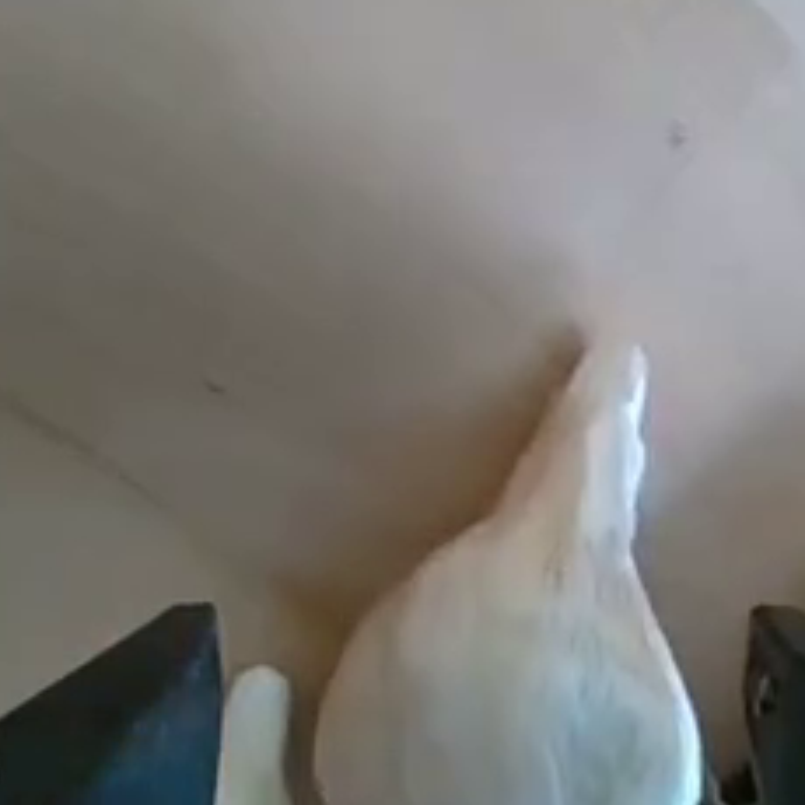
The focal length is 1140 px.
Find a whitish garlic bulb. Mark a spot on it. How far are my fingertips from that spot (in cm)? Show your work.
Where the fingertips would meet: pixel (507, 660), depth ≈ 10.9 cm
Whitish garlic bulb: pixel (505, 736), depth ≈ 12.6 cm
Ahead = object depth − fingertip depth = 12.6 − 10.9 = 1.7 cm
Right of the fingertips ≈ 0.1 cm
Down from the fingertips ≈ 1.1 cm
Distance = √(ahead² + right² + down²) = √(1.7² + 0.1² + 1.1²) = 2.0 cm
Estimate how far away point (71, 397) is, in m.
0.137
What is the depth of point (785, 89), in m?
0.143
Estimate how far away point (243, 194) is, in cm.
13.3
